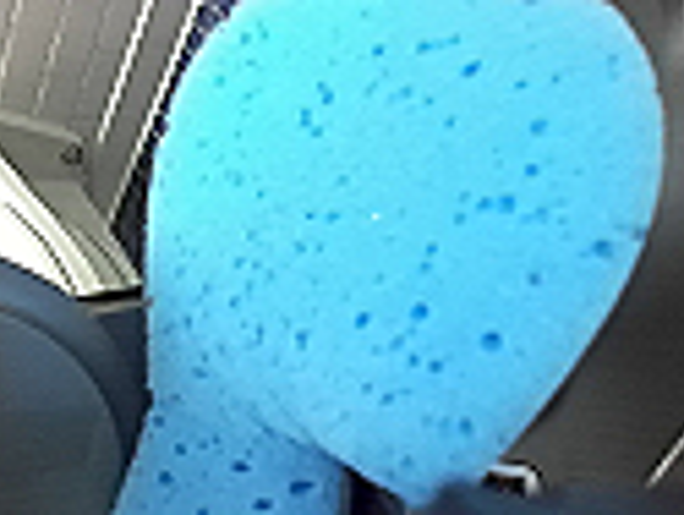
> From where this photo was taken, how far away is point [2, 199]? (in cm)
72
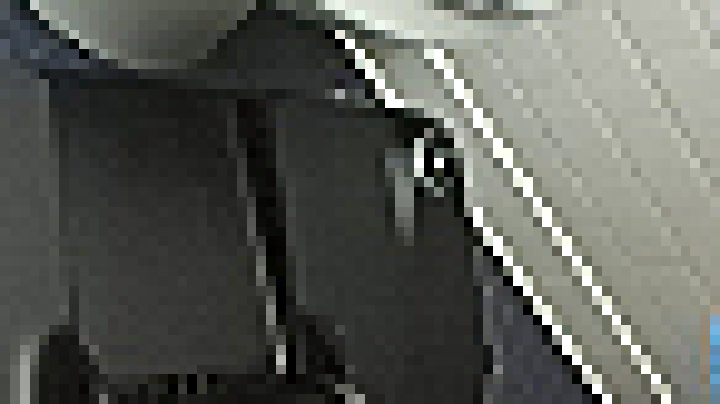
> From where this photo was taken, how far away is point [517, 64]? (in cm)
106
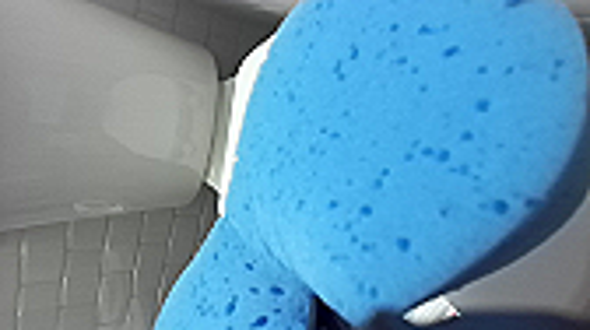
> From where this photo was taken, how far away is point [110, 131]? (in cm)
50
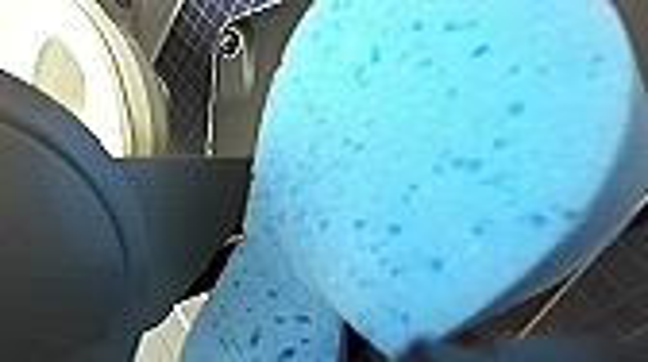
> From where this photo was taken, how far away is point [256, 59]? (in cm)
57
